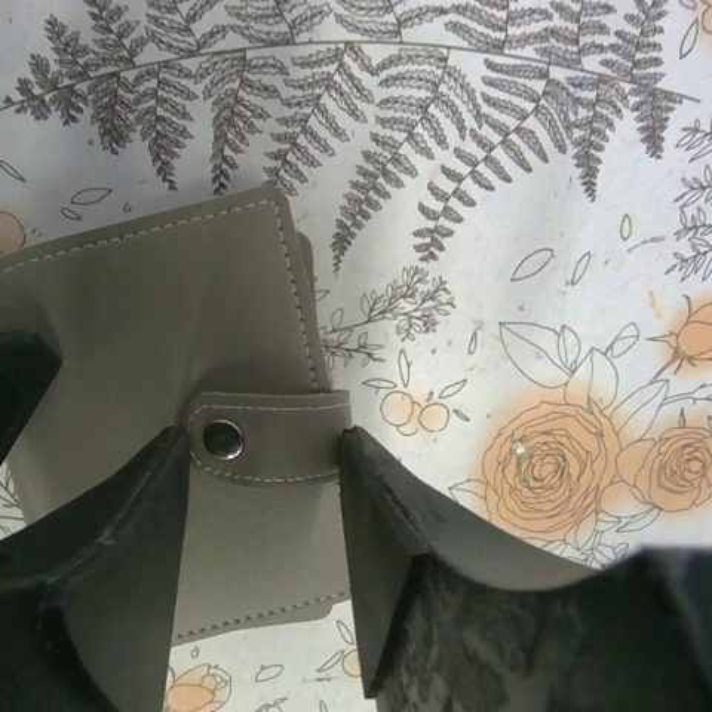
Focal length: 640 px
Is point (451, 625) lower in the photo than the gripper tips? yes
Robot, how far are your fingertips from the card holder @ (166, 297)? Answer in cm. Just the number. 4.0
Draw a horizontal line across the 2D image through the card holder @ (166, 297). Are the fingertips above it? no
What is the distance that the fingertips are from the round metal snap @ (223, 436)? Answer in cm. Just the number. 1.0
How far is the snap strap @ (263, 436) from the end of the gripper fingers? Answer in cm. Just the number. 0.3
